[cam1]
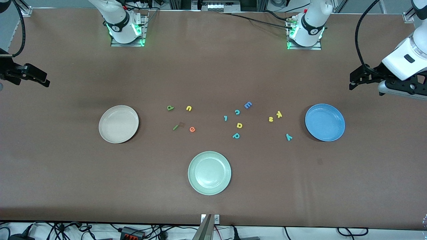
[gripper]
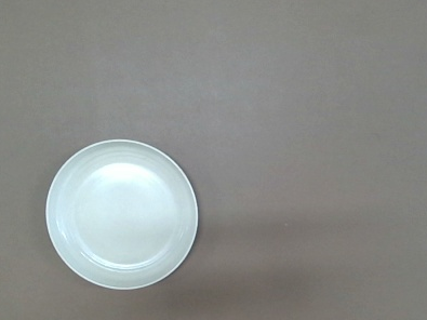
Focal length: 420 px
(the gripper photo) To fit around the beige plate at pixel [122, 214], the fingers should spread 20cm.
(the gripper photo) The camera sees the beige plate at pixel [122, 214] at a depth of 57cm.
